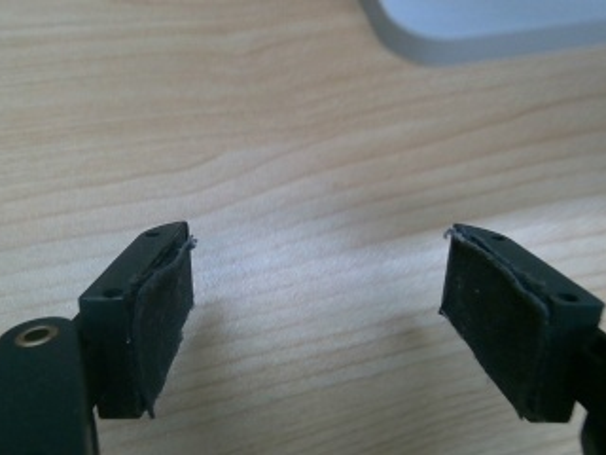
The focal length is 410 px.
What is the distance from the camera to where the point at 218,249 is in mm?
123

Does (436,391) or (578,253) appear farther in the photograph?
(578,253)

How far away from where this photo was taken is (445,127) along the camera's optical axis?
0.150 metres

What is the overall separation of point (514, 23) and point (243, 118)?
113 mm

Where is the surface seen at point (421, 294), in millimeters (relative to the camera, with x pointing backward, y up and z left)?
(-120, -19, -34)

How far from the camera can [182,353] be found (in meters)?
0.108

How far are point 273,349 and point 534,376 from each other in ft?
0.205

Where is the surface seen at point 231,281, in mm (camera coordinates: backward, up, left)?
(-119, -16, 21)

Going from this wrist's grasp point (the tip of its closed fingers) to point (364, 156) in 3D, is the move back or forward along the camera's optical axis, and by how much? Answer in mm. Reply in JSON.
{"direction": "forward", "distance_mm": 28}

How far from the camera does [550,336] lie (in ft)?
0.215

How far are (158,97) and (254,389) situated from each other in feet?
0.357

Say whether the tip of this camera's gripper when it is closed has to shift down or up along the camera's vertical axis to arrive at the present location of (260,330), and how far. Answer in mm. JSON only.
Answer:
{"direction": "down", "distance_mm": 21}

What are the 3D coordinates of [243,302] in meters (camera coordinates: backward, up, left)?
(-0.116, -0.021, 0.017)

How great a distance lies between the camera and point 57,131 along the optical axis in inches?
5.53

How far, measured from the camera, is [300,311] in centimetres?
11.6

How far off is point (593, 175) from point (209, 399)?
0.142 metres

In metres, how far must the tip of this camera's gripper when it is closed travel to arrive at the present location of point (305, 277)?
0.010

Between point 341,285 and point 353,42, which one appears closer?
point 341,285

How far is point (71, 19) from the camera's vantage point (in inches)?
6.61

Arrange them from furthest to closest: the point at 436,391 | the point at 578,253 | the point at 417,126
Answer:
the point at 417,126
the point at 578,253
the point at 436,391

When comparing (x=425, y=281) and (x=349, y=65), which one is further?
(x=349, y=65)

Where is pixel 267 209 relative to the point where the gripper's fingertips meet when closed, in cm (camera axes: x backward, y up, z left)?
(-1.7, 1.3, 1.5)

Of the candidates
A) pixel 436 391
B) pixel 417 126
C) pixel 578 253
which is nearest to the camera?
pixel 436 391

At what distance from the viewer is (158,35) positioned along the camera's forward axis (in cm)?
16.6

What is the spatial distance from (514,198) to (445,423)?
0.075 metres

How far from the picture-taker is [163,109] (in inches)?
5.81

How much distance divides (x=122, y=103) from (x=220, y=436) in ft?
0.387
